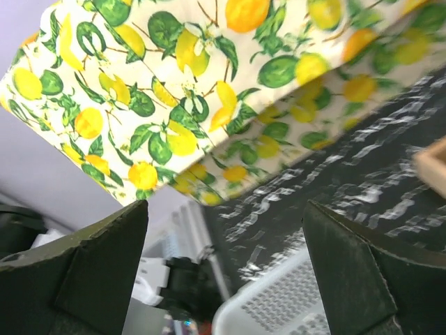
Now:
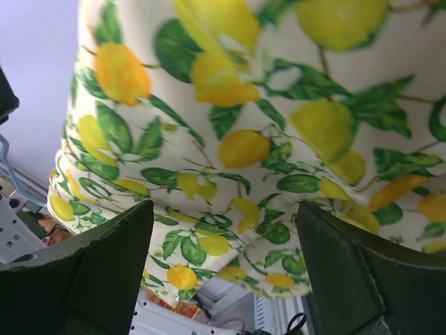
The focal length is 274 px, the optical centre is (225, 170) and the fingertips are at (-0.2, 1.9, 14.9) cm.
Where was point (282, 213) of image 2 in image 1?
[255, 113]
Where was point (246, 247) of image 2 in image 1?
[212, 148]
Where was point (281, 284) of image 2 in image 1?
[235, 177]
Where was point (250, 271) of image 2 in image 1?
[210, 166]
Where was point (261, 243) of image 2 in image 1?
[227, 142]
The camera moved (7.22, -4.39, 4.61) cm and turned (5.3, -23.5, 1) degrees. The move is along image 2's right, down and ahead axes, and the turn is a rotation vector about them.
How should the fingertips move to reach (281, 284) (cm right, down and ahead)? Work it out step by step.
In image 1: (235, 177)
Lens distortion: small
Corrected for the turn = (235, 177) rotated by (-5.3, 23.5, -1) degrees = (357, 204)
Disparity in y = 204 - 284 = -80 px
Pixels from centre = 204 - 170 = 34 px
Depth = (focal length · move down - pixels from centre · move ahead) / disparity = (274 · (-4.39) - 34 · 4.61) / (-80) = (-1202.86 - 156.74) / (-80) = -1359.6 / (-80) = 17.0 cm
Right of the camera = (x - centre x) · depth / focal length = (281 - 225) · 17.0 / 274 = 3.5 cm
Down from the camera = (y - centre y) · depth / focal length = (284 - 170) · 17.0 / 274 = 7.1 cm
From the fingertips = (right, down, depth) - fingertips = (3.5, 7.1, 17.0) - (-0.2, 1.9, 14.9) = (3.7, 5.2, 2.1) cm
Between the fingers? no
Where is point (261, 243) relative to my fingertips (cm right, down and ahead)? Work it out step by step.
In image 1: (227, 142)
Lens distortion: small
Corrected for the turn = (227, 142) rotated by (-5.3, 23.5, -1) degrees = (346, 165)
Disparity in x = 346 - 261 = 85 px
Pixels from centre = 346 - 225 = 121 px
Depth = (focal length · move right - pixels from centre · move ahead) / disparity = (274 · 7.22 - 121 · 4.61) / 85 = (1978.28 - 557.81) / 85 = 1420.47 / 85 = 16.7 cm
Right of the camera = (x - centre x) · depth / focal length = (261 - 225) · 16.7 / 274 = 2.2 cm
Down from the camera = (y - centre y) · depth / focal length = (243 - 170) · 16.7 / 274 = 4.4 cm
From the fingertips = (right, down, depth) - fingertips = (2.2, 4.4, 16.7) - (-0.2, 1.9, 14.9) = (2.4, 2.5, 1.8) cm
Between the fingers? no
